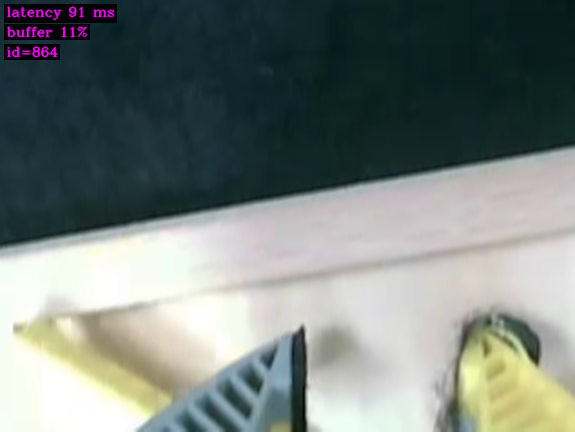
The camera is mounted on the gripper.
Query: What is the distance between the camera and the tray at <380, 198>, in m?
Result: 0.111
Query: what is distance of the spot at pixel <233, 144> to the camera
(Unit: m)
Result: 0.113
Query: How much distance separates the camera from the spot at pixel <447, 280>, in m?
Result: 0.114
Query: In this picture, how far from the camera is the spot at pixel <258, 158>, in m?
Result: 0.114
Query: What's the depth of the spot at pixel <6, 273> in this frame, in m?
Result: 0.115
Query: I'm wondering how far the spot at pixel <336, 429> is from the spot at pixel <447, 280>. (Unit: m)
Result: 0.028
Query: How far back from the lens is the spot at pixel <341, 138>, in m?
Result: 0.112
